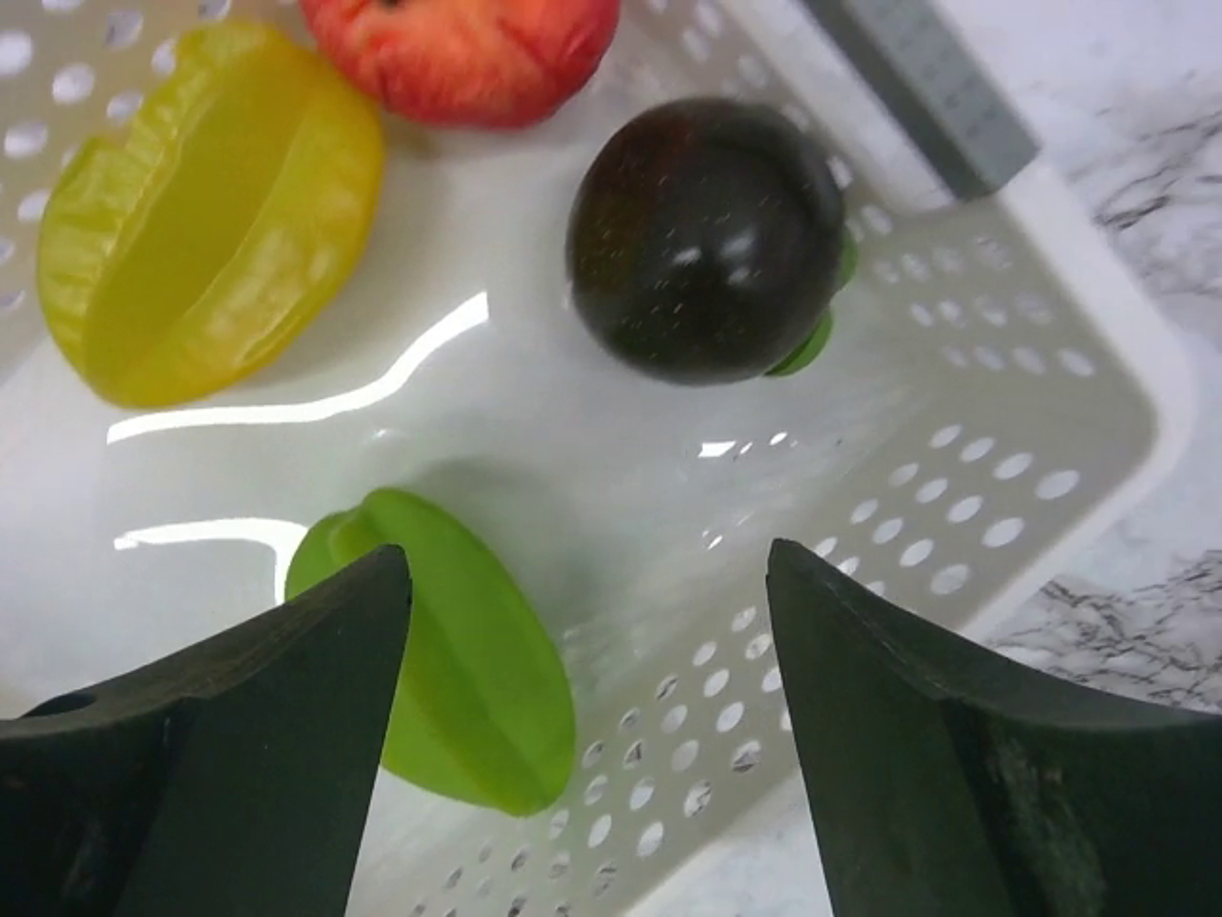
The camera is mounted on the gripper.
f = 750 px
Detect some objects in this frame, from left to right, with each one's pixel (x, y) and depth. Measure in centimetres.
- yellow plastic pepper: [180, 256]; 16.4 cm
- green plastic pepper: [484, 715]; 18.2 cm
- dark purple plastic eggplant: [707, 237]; 14.9 cm
- white plastic basket: [993, 390]; 19.3 cm

